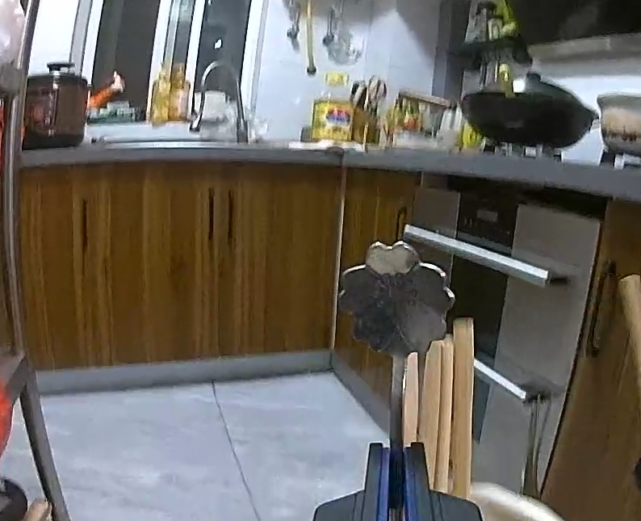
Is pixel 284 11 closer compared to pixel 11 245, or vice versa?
pixel 11 245

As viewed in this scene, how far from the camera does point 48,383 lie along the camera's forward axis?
56.95 inches

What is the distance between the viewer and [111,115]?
1883 millimetres

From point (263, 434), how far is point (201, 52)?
1611 mm

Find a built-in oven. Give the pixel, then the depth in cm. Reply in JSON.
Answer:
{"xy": [503, 295], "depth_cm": 87.5}

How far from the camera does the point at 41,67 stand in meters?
1.590

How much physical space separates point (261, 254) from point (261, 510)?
32.35 inches

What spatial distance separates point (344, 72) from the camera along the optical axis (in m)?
2.075

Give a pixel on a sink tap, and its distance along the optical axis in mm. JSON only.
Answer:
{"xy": [241, 115], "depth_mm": 1925}

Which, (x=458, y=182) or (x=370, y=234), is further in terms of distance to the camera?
(x=370, y=234)

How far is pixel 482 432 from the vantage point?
0.922 metres

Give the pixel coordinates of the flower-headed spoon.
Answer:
(396, 297)

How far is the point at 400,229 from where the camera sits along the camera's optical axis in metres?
1.271

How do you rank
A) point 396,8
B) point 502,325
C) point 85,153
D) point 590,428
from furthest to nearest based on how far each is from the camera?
1. point 396,8
2. point 85,153
3. point 502,325
4. point 590,428

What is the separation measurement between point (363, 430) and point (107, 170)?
3.592ft

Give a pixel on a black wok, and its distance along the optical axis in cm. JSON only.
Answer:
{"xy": [528, 116], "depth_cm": 108.8}

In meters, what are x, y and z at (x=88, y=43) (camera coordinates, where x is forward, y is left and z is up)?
(1.848, 1.025, 0.969)

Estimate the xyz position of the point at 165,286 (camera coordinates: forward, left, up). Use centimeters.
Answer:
(151.9, 49.3, -6.9)

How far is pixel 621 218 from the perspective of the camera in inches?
24.30

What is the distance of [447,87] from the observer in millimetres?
1918

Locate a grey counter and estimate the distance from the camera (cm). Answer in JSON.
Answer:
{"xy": [237, 155], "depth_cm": 150.4}

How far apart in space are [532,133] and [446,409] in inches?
45.63
